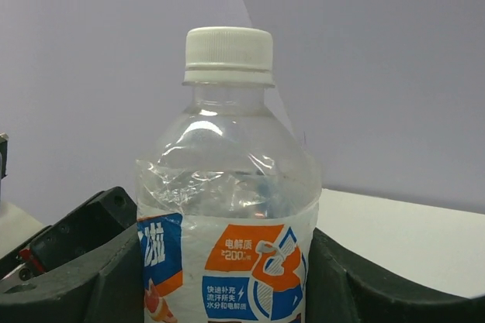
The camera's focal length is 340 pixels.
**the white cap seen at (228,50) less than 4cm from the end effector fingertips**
no

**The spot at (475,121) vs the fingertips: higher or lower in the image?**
higher

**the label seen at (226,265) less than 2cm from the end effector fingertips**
no

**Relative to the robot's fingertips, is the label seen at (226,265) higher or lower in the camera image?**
lower

